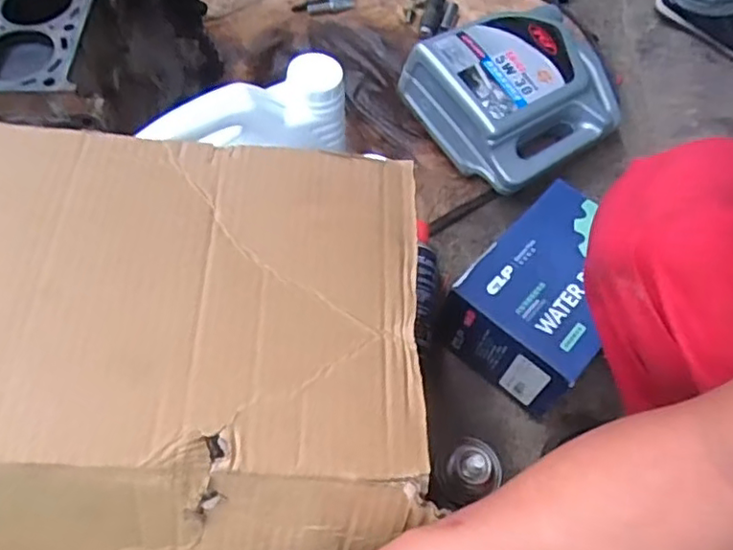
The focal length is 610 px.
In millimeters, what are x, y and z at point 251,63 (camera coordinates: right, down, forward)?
(-175, -321, 931)

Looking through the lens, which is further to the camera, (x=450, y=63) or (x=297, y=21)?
(x=297, y=21)

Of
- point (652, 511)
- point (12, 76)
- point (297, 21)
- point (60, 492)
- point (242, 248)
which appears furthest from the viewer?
point (297, 21)

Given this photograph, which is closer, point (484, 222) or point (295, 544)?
point (295, 544)

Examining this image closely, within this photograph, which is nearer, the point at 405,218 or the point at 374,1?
the point at 405,218

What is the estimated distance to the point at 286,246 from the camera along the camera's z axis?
432 millimetres

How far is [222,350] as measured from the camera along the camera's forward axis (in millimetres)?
390

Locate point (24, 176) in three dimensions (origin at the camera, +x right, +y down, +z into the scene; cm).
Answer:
(-23.9, -6.9, 42.9)

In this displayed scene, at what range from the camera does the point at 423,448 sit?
0.382 meters

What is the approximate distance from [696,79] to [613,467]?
2.709ft

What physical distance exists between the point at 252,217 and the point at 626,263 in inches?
9.95

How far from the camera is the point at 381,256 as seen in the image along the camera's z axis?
1.440ft

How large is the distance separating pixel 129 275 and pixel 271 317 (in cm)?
9.8

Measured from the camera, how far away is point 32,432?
0.346 m

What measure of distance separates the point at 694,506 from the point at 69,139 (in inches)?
18.36

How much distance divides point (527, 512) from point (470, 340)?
0.351 metres

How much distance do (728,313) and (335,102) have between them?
1.144ft

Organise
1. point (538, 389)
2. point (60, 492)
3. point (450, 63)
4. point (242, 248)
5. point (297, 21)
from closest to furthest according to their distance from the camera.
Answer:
point (60, 492), point (242, 248), point (538, 389), point (450, 63), point (297, 21)

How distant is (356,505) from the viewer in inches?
14.79

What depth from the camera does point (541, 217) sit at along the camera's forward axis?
70.1cm

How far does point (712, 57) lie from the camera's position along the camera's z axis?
0.964 m

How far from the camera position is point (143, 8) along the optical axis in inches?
28.86

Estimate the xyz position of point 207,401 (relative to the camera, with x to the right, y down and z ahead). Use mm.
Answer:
(-96, 76, 369)
